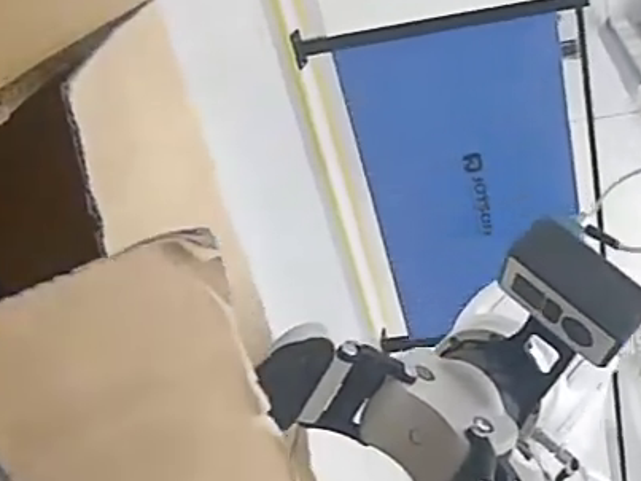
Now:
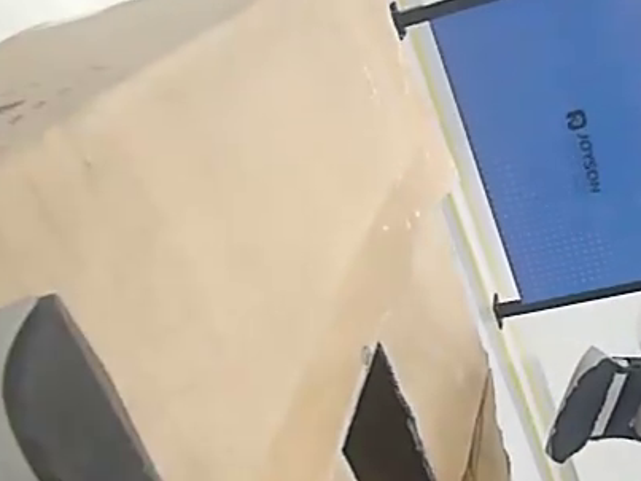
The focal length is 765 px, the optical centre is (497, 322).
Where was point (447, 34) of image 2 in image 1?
[349, 66]
